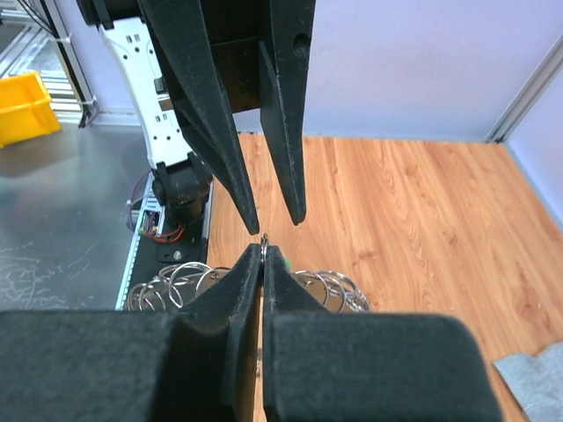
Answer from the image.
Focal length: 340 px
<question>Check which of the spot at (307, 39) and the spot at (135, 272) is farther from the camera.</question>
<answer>I'd go with the spot at (135, 272).</answer>
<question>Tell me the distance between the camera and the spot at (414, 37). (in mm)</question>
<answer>The camera is 697 millimeters from the spot at (414, 37).</answer>
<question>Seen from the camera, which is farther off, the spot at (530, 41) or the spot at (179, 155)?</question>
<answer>The spot at (530, 41) sits farther back.</answer>
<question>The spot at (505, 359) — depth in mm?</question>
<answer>516 millimeters or so.</answer>
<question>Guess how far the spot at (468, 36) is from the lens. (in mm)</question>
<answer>Estimated at 698 millimeters.</answer>
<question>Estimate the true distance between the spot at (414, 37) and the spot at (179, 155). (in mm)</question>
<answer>Around 542 millimeters, point to point.</answer>
